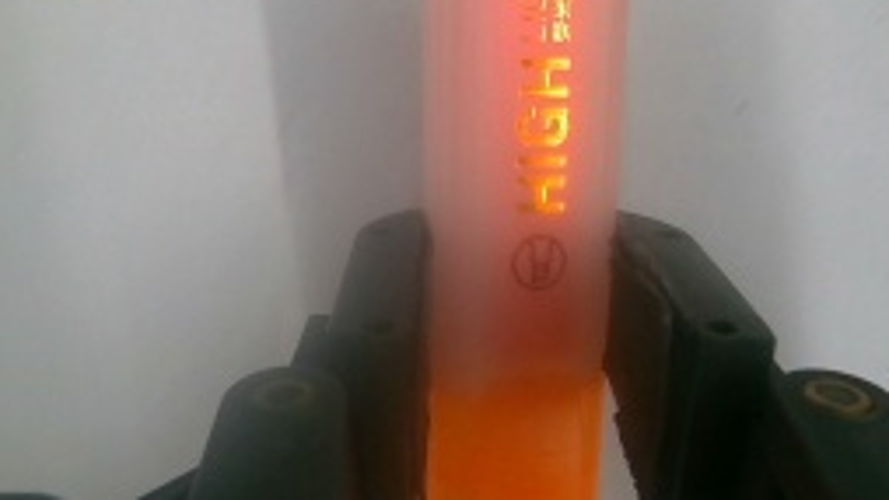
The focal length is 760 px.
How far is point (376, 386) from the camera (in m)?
0.072
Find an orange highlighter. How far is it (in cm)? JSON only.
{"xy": [523, 187], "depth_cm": 8.3}
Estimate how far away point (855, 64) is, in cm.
15.2
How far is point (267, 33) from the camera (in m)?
0.129
